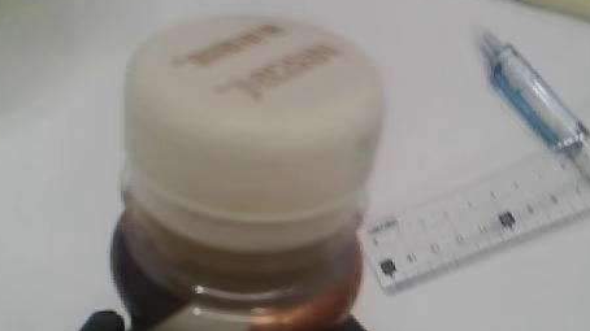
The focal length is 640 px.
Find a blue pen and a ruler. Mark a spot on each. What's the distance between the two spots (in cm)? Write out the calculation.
Blue pen: at (513, 75), depth: about 27.0 cm
Ruler: at (539, 192), depth: about 25.5 cm
Gap across the image: about 4.9 cm
Depth gap = 27.0 - 25.5 = 1.5 cm
Straight-line distance = sqrt(gap across the image^2 + depth gap^2) = sqrt(4.9^2 + 1.5^2) = 5.1 cm
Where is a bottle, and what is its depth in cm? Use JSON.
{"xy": [274, 277], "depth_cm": 7.6}
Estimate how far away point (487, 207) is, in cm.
25.5
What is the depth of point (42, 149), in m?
0.273
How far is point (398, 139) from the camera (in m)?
0.269
